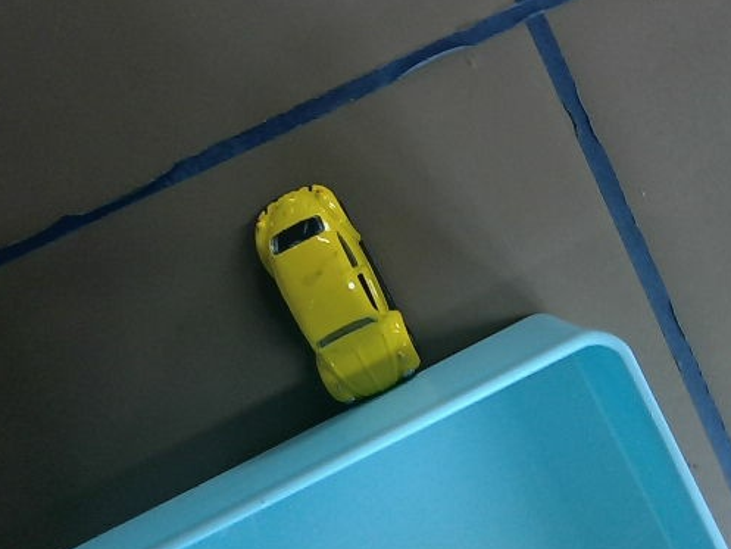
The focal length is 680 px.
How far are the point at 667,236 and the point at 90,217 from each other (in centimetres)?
29.2

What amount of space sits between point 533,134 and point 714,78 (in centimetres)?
9.3

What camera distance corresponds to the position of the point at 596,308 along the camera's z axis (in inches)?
13.38

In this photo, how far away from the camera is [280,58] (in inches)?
13.33

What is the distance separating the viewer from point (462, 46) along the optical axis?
13.00 inches

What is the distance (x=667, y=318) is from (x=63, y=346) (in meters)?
0.309

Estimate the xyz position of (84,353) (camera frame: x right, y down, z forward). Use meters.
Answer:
(-0.144, 0.041, 0.362)

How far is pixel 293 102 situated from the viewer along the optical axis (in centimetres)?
34.0

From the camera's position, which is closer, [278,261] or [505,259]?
[278,261]

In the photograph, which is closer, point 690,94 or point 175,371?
point 690,94

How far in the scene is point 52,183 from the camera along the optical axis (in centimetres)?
35.5

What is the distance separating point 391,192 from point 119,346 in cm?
16.1

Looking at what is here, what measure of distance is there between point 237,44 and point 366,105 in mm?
71

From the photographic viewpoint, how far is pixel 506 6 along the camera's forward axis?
1.071 feet

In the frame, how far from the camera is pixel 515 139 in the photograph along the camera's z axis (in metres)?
0.333

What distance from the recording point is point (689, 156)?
32.7cm

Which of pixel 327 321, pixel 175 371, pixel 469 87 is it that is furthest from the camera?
pixel 175 371

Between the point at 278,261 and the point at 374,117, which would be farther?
the point at 374,117

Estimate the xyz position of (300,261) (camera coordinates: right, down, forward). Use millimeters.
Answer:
(-29, -6, 308)

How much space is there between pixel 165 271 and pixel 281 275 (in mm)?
78

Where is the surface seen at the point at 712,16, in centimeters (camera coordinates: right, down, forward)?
(17.0, -12.6, 31.9)

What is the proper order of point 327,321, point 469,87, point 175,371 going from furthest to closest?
point 175,371
point 469,87
point 327,321

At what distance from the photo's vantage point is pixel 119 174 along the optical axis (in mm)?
351
